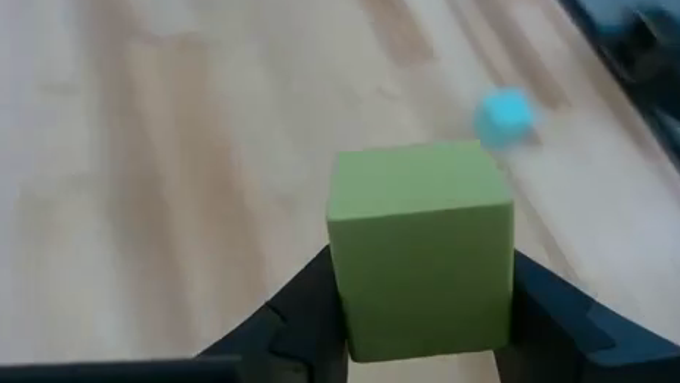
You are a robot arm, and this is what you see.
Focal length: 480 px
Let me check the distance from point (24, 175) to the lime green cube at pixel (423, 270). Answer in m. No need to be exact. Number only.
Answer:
0.32
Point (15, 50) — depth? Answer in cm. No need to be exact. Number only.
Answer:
35
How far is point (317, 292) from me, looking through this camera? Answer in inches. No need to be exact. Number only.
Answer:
3
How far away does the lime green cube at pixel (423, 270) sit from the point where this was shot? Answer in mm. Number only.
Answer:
83
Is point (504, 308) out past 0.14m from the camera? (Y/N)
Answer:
N
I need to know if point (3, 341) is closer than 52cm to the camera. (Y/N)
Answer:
Y
